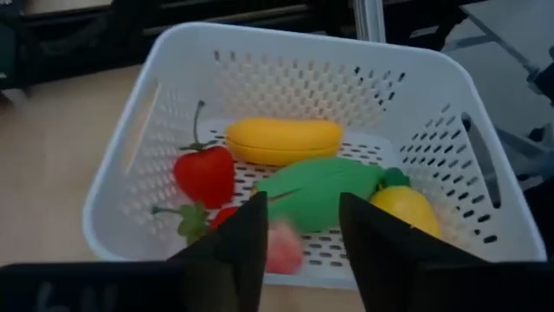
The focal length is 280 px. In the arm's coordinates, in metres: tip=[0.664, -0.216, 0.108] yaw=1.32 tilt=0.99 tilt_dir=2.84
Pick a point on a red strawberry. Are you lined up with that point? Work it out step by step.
Red strawberry: pixel (206, 172)
Where the gripper would land if it went straight down: (285, 266)
Offset right in the picture ≈ -0.056 m
Offset up in the picture ≈ 0.060 m
Picture right, in the arm's axes = (cos(yaw), sin(yaw)) = (cos(1.32), sin(1.32)) = (0.248, 0.969)
Picture up, in the arm's axes = (-sin(yaw), cos(yaw)) = (-0.969, 0.248)
Move = offset right · picture right + offset up · picture up = -0.056 · (0.248, 0.969) + 0.060 · (-0.969, 0.248) = (-0.072, -0.039) m
Target = tip + move = (0.664, -0.216) + (-0.072, -0.039) = (0.592, -0.255) m
Length of the move = √((-0.072)² + (-0.039)²) = 0.082 m
Lined up (within 0.02 m)? 0.082 ≥ 0.02, so no
